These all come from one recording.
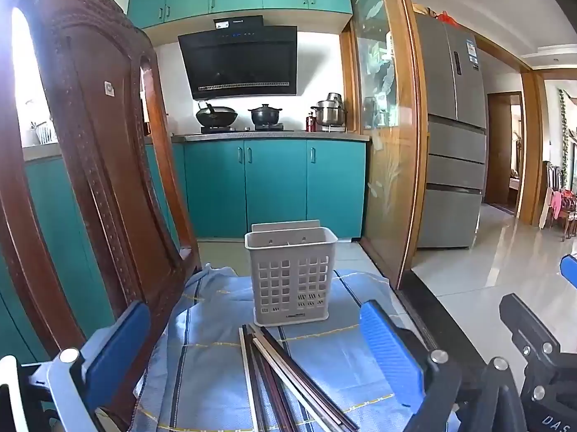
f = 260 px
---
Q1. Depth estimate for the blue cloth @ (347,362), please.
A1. I'd estimate 324 millimeters.

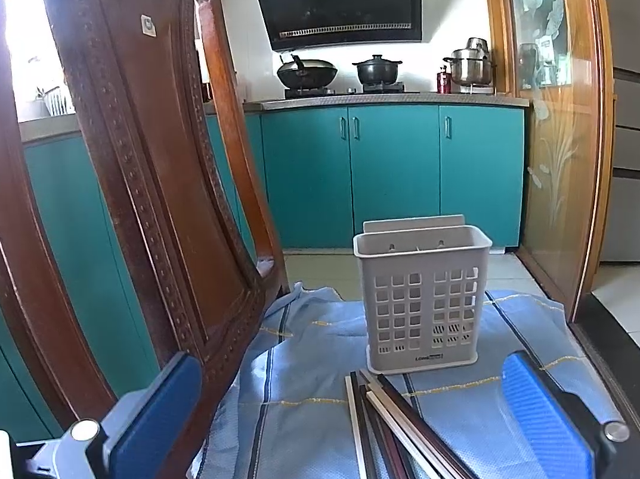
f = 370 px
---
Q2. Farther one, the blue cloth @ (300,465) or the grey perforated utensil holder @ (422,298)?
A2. It would be the grey perforated utensil holder.

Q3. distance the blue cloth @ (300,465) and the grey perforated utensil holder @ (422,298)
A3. Straight line: 209 millimeters.

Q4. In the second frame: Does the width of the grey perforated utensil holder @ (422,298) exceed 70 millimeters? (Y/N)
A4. Y

